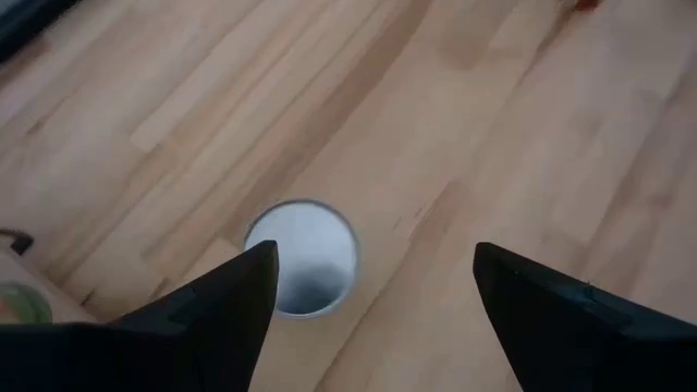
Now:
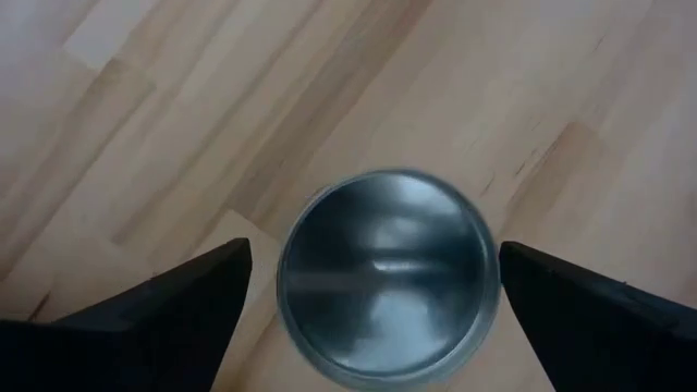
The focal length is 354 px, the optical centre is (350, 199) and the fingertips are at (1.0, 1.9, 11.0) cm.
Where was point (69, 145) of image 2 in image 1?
[120, 197]
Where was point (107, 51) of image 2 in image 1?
[155, 139]
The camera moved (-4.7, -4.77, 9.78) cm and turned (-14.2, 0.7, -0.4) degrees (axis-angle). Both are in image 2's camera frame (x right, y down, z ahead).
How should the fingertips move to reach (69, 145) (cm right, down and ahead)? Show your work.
In image 1: (120, 197)
Lens distortion: small
With the camera's turn undone = (120, 197) rotated by (14.2, -0.7, 0.4) degrees = (106, 105)
Parallax in y = 105 − 145 = -40 px
Pixels from centre = 105 − 199 = -94 px
Depth = (focal length × move down − pixels from centre × move ahead) / parallax = (354 × (-4.77) − (-94) × 9.78) / (-40) = (-1688.58 − (-919.32)) / (-40) = -769.26 / (-40) = 19.2 cm
Right of the camera ≈ -15.5 cm
Down from the camera ≈ -3.0 cm
Offset = (right, down, depth) − fingertips = (-15.5, -3.0, 19.2) − (1.0, 1.9, 11.0) = (-16.5, -4.9, 8.2) cm
If I closed now, would that point be between the fingertips? no
